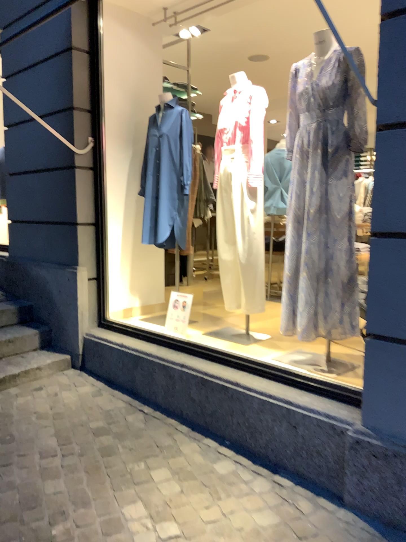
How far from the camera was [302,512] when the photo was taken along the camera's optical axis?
1.85 meters

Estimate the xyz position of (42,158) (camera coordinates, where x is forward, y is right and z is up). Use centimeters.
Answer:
(359, -127, 85)

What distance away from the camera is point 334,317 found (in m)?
2.41

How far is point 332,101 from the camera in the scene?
7.59ft

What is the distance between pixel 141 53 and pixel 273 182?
5.55 ft

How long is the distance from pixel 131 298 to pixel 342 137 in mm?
2168

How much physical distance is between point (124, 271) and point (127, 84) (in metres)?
1.45

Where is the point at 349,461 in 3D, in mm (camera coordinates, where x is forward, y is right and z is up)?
(1892, 616, -824)

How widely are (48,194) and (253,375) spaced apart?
7.20ft

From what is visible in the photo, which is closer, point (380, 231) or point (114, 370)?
point (380, 231)

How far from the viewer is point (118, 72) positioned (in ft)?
11.2

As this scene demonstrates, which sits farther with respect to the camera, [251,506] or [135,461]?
[135,461]

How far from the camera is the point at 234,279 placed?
3061 millimetres

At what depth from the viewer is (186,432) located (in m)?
2.49

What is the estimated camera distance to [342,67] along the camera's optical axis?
227cm

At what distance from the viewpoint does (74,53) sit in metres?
3.17

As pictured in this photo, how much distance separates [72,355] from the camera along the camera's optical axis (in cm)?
344

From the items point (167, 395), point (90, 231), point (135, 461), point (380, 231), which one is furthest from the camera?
point (90, 231)

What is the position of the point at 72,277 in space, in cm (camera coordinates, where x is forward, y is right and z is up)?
(338, -98, -9)

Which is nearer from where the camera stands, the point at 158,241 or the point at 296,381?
the point at 296,381

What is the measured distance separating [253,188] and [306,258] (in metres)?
0.65

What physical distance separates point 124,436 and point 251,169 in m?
1.73

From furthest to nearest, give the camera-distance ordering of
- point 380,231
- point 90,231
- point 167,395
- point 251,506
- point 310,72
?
point 90,231, point 167,395, point 310,72, point 251,506, point 380,231
